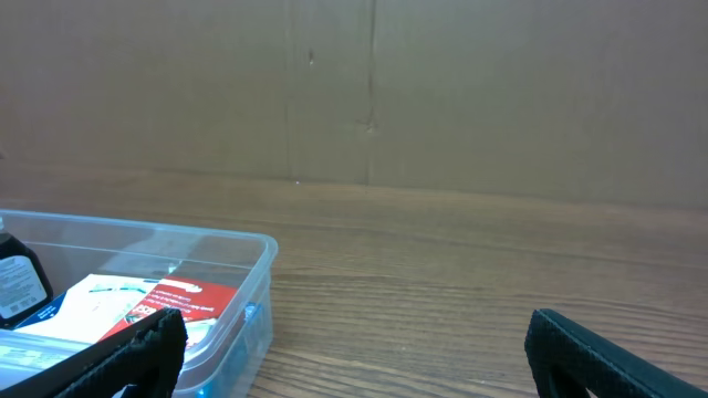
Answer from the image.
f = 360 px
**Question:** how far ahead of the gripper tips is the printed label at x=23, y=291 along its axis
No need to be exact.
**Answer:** 20 cm.

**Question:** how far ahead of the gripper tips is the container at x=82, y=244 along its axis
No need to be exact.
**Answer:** 22 cm.

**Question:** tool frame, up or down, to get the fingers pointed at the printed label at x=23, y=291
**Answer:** It's down.

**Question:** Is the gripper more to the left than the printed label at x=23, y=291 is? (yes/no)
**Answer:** No

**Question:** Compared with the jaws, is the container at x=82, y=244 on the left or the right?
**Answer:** Going by the photo, left.

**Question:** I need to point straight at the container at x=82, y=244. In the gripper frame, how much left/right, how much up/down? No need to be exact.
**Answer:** You'd move 26 cm left and 12 cm down.

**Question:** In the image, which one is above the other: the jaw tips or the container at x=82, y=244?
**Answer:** The container at x=82, y=244 appears above the jaw tips in the image.

